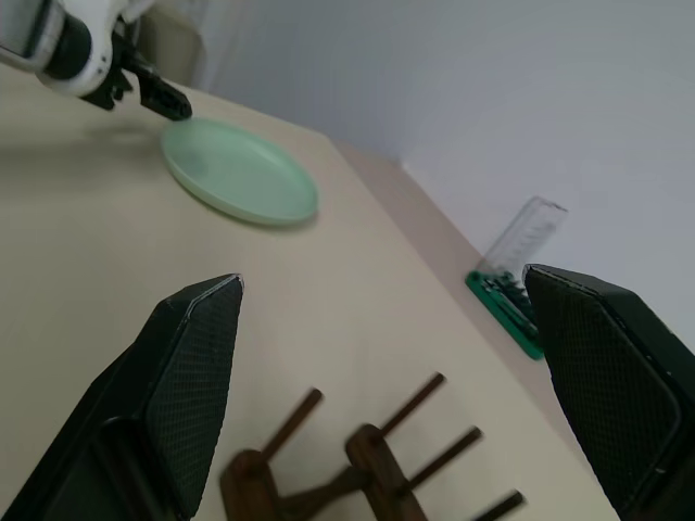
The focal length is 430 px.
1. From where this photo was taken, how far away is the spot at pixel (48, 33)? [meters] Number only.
0.28
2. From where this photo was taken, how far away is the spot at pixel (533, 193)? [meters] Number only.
0.70
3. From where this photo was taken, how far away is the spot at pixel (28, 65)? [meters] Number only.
0.28
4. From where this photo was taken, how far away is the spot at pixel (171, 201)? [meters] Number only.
0.42
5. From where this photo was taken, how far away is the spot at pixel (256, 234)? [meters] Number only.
0.45
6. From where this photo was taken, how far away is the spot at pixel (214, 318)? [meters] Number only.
0.08
